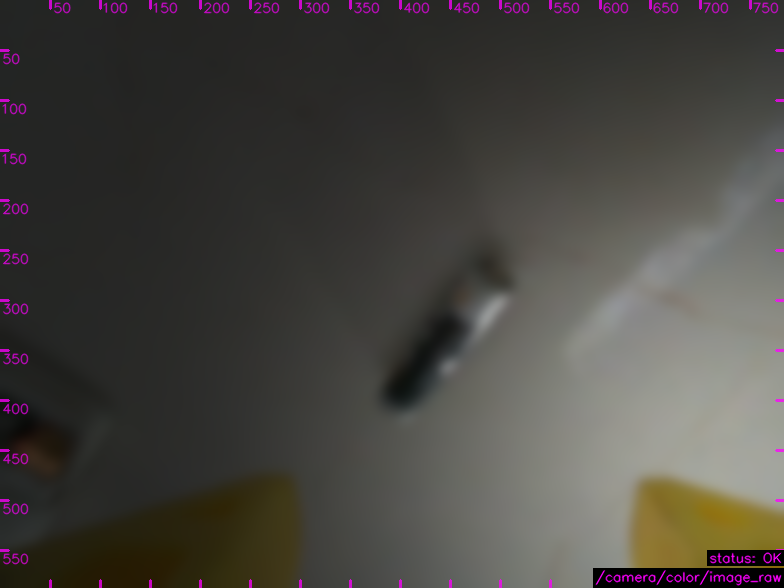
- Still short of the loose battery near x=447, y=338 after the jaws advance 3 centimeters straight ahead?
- Yep.
